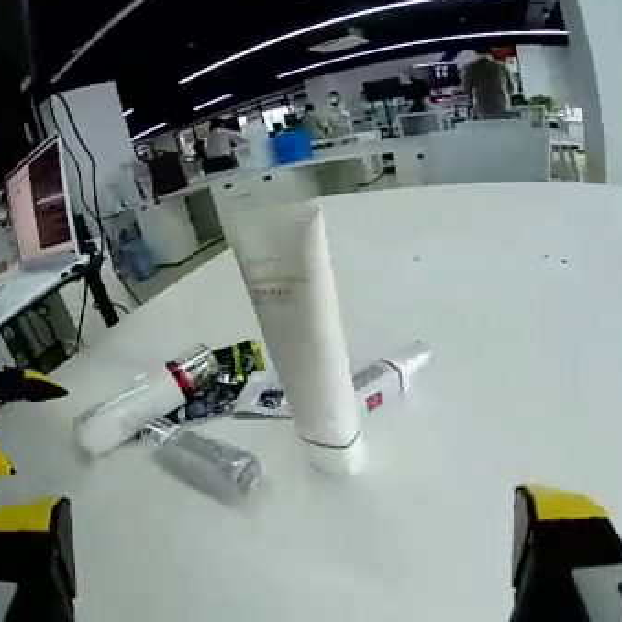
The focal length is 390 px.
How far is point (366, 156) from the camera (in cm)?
236.4
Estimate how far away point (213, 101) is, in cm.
496.8
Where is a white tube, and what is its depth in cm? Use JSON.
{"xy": [281, 241], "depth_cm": 19.2}
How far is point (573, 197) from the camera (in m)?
0.662
